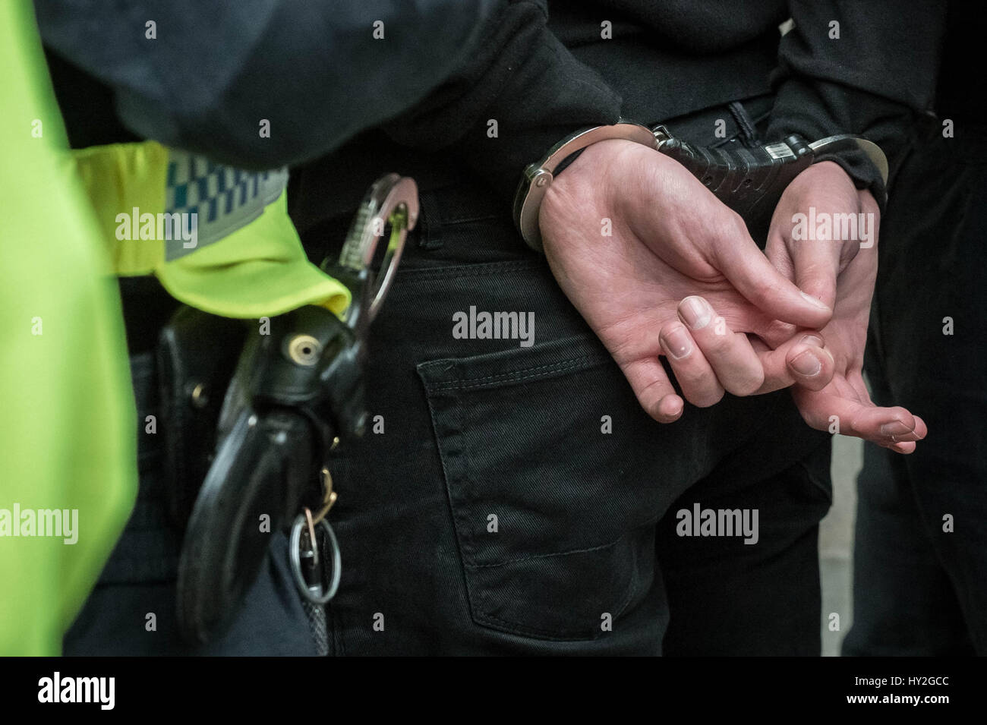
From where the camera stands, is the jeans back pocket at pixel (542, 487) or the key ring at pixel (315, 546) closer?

The key ring.

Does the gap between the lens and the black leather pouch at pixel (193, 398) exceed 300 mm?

Yes.

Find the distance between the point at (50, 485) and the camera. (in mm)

Approx. 512 mm.

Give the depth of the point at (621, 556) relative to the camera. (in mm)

Approx. 802 mm.

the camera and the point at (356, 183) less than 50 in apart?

Yes.

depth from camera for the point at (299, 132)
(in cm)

Approx. 56.0 cm.

